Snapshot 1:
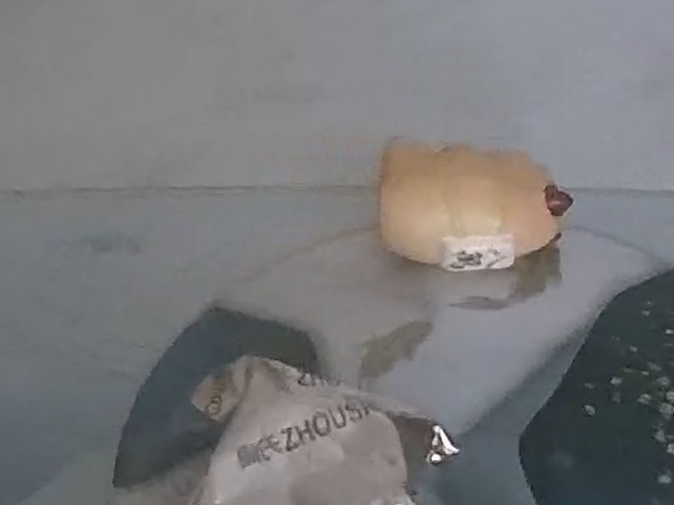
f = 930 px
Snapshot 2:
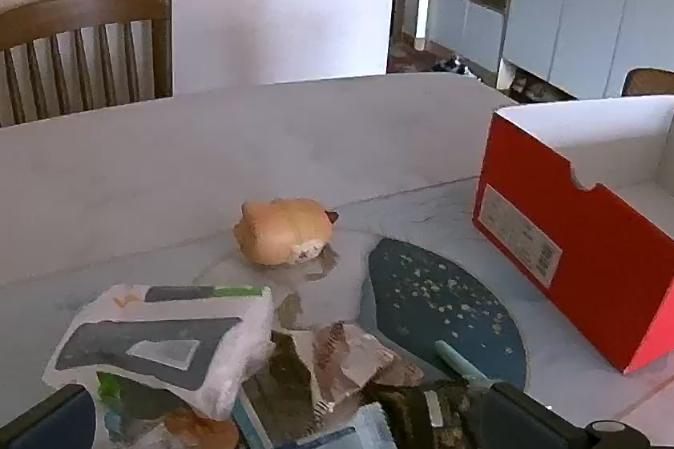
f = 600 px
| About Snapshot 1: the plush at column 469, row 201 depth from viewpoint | 35.3 centimetres |
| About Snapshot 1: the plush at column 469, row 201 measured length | 7.5 centimetres |
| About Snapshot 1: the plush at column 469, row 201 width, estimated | 4.8 centimetres |
